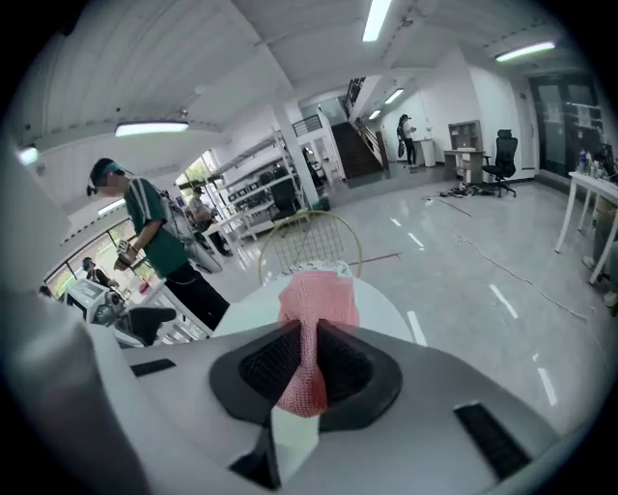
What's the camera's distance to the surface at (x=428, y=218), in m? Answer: ~1.601 metres
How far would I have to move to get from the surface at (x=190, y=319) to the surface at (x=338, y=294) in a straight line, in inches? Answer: ~46.4 inches
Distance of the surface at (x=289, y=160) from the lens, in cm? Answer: ~280.1 centimetres
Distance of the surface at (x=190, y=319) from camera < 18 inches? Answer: No
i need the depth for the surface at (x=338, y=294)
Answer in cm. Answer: ~11.8 centimetres
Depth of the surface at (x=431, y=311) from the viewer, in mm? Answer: ~742 millimetres
